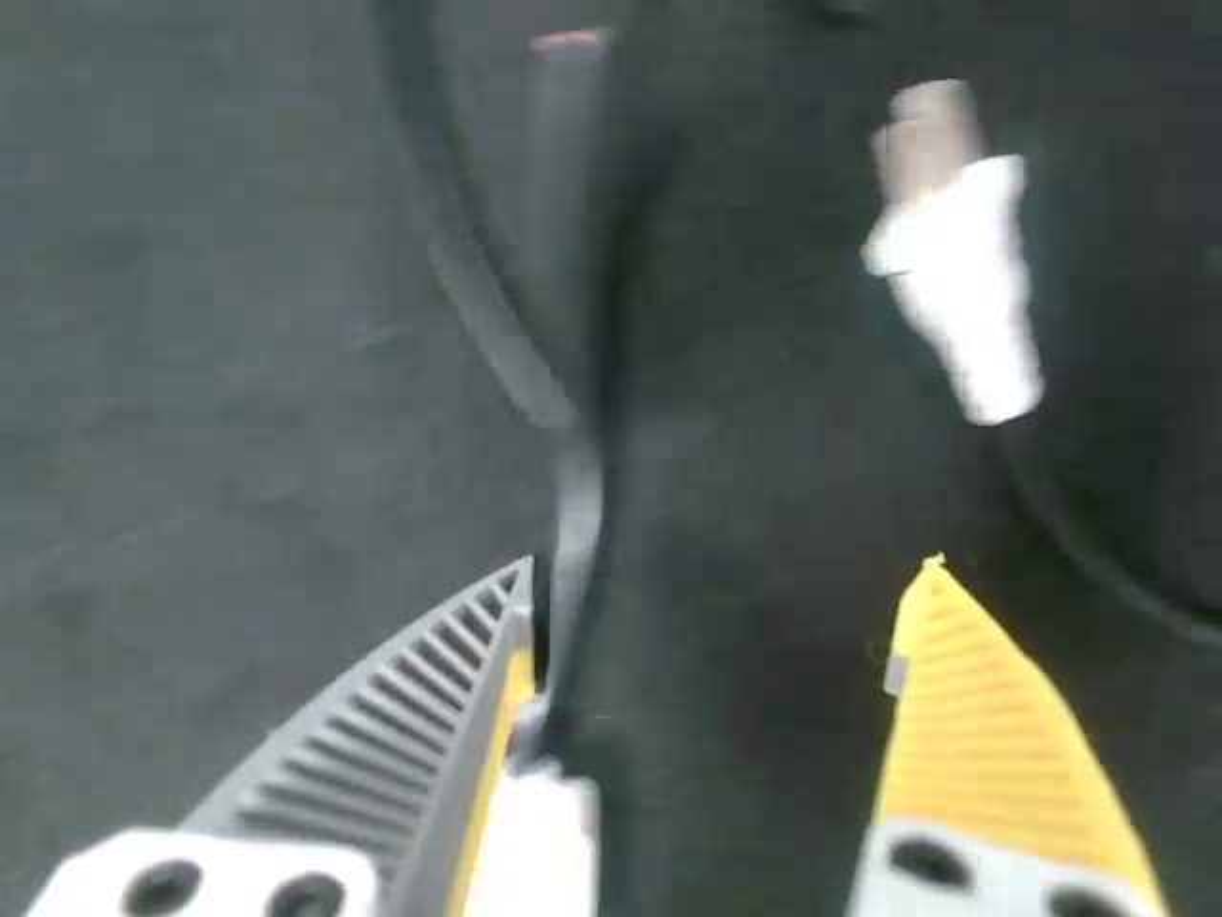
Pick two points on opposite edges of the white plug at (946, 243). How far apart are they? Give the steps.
Physical size ≈ 5.0 cm
Edge pixels: (933, 83), (959, 399)
Apparent size = √((959 − 933)² + (399 − 83)²) = 317 px
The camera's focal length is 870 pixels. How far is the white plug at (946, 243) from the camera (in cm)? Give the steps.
Distance = focal length × physical size / apparent size = 870 × 5.0 / 317 = 13.7 cm
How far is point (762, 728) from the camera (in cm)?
17.2
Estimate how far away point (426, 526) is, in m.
0.155
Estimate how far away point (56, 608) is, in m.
0.163
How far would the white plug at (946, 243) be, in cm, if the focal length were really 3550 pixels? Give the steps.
Distance = focal length × physical size / apparent size = 3550 × 5.0 / 317 = 56.0 cm
